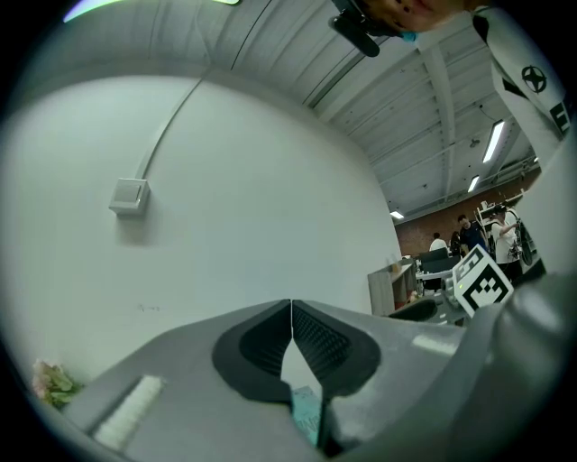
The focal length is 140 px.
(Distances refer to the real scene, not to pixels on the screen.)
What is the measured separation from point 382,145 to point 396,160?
1.677 feet

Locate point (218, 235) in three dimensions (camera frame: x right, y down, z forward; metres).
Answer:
(-0.195, 0.010, 0.344)

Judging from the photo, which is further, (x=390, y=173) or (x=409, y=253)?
(x=409, y=253)

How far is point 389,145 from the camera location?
4.959 feet

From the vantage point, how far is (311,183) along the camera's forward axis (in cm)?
64.5

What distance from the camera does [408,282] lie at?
932 millimetres

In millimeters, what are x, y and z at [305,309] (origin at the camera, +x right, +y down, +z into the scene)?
(10, 52, 84)

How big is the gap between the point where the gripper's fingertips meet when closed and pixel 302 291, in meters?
0.367

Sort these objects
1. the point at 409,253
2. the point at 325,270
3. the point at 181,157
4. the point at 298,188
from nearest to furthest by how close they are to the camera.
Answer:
the point at 181,157 < the point at 325,270 < the point at 298,188 < the point at 409,253

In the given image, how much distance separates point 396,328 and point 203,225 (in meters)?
0.404

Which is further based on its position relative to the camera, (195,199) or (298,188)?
(298,188)

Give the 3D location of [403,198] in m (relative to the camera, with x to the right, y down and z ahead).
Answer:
(3.317, -0.986, 3.277)

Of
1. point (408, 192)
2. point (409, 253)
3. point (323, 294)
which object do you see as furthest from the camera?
point (409, 253)

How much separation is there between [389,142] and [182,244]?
2398mm

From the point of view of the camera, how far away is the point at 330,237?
0.608 m

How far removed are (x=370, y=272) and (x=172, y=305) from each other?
929 mm

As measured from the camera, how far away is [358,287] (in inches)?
24.99

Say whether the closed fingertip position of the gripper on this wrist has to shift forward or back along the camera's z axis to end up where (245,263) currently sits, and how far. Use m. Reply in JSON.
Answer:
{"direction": "forward", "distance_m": 0.256}

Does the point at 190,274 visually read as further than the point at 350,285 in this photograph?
No

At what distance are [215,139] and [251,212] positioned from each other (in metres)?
0.321

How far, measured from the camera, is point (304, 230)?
527 mm

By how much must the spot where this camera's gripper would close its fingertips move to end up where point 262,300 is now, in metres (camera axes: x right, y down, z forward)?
(-0.087, 0.139, 0.251)

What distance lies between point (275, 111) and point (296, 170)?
0.487 metres

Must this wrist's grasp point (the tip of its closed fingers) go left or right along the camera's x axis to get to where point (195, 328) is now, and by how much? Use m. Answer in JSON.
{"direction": "left", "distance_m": 0.056}

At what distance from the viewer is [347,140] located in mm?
1326

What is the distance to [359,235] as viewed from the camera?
0.777 meters

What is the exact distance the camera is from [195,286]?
277mm
